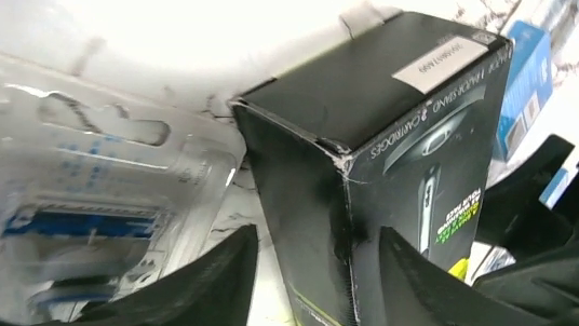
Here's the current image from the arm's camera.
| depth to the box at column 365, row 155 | 12.4 cm |
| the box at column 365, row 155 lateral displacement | 1.5 cm to the right |
